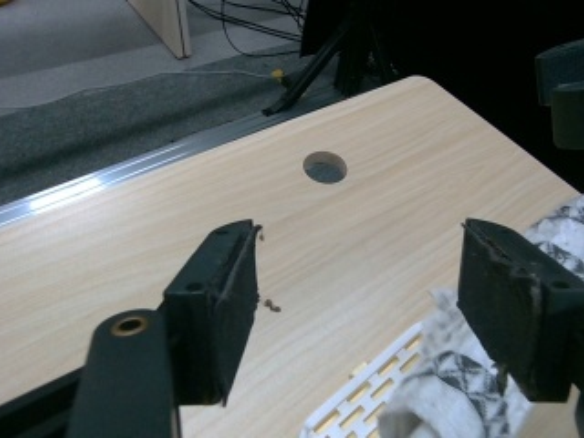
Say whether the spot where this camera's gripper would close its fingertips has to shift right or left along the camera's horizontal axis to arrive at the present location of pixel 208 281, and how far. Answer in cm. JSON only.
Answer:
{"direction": "left", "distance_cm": 3.5}

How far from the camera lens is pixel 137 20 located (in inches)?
66.53

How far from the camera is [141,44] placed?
1.599m

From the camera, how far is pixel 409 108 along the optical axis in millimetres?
514

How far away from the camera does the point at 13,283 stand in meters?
0.334

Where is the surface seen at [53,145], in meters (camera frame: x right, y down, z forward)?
(-0.710, -0.222, 1.252)

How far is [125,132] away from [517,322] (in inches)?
55.09

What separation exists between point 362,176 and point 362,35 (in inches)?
42.03

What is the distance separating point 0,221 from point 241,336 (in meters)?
1.213

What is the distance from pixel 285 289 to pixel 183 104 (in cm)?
122.1

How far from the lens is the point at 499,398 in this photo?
11.7 cm

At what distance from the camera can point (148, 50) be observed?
5.190ft

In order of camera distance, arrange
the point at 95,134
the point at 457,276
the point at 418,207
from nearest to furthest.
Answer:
the point at 457,276
the point at 418,207
the point at 95,134

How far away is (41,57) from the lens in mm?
1497

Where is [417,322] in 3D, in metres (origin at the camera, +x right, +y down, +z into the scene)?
(0.109, 0.090, 0.335)

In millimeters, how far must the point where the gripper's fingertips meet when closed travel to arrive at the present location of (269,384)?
223

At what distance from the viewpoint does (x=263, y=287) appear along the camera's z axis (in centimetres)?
34.6

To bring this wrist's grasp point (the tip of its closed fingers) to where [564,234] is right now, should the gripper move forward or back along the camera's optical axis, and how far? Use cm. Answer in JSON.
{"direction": "forward", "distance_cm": 4.0}

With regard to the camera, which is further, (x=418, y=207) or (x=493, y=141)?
(x=493, y=141)

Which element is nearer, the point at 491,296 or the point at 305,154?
the point at 491,296

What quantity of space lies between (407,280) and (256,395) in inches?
6.55

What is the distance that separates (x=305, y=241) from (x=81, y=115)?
1.237 metres

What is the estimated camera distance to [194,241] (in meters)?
0.369

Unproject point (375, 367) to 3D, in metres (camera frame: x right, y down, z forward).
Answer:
(0.064, 0.114, 0.298)

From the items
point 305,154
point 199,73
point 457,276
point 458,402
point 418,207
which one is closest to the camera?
point 458,402

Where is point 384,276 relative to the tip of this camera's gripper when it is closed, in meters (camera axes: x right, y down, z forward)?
(0.065, 0.046, 0.248)
